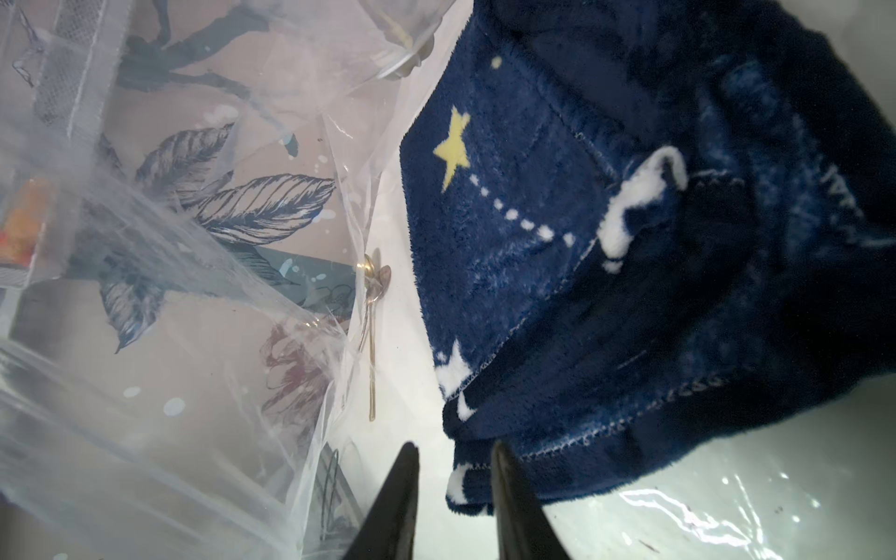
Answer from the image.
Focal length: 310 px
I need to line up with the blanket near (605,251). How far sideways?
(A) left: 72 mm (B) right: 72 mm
(B)
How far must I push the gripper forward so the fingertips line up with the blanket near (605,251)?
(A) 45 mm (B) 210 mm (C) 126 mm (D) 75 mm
(D)
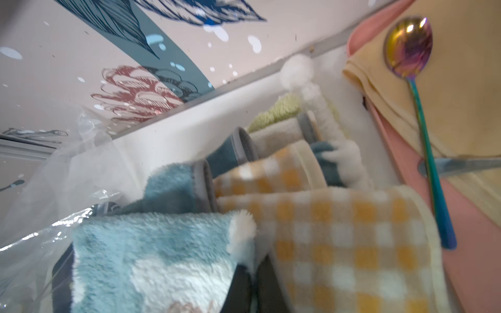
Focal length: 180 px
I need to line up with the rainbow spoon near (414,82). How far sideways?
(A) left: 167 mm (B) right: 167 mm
(B)
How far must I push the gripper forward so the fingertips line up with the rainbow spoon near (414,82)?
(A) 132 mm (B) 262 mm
(A)
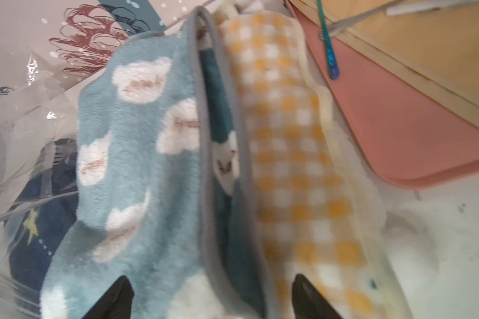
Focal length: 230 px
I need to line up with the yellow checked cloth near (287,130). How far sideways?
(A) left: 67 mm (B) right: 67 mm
(B)
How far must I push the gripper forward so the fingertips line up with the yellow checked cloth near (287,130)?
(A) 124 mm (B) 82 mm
(A)
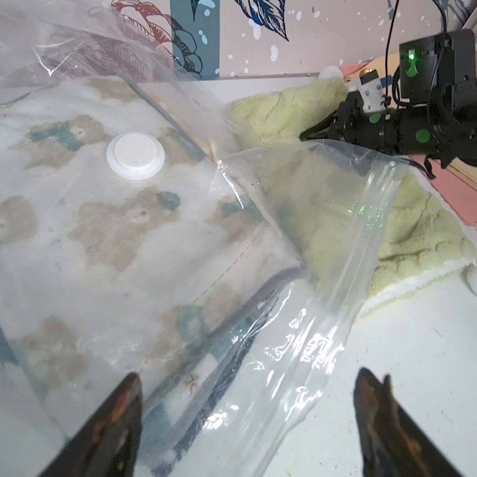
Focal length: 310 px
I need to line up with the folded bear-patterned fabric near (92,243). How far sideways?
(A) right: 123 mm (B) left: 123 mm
(B)
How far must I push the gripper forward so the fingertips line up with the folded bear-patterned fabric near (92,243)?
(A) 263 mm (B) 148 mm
(B)
